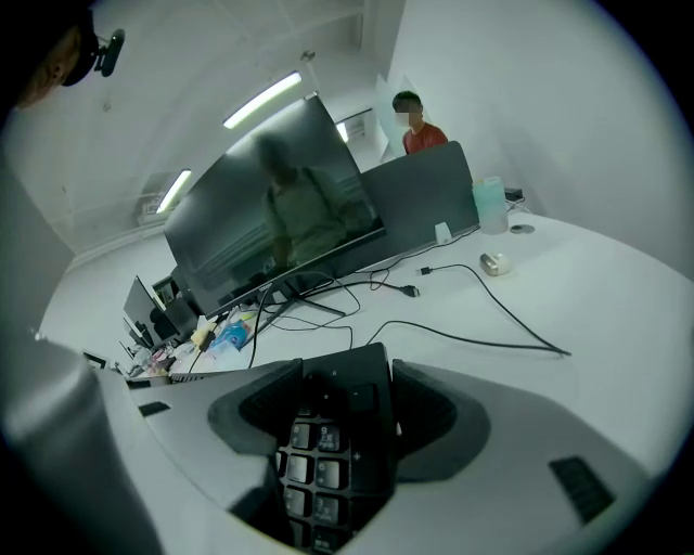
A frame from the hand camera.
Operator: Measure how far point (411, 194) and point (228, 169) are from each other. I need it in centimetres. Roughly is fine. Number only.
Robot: 45
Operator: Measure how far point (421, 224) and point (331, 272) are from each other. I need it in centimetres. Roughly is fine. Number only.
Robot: 28
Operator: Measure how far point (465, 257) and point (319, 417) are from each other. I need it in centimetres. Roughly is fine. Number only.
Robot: 37
